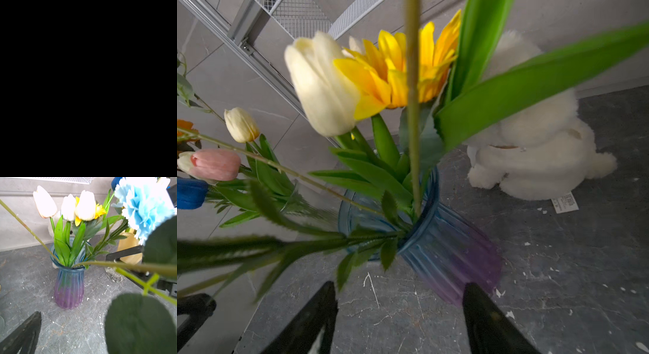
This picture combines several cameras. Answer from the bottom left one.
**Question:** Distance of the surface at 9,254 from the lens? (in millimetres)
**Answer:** 445 mm

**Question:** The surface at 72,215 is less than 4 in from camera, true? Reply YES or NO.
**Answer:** NO

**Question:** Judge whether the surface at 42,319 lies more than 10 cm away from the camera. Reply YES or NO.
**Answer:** YES

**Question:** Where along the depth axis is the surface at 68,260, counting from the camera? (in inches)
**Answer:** 9.3 in

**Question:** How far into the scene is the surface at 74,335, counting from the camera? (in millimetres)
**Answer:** 311 mm

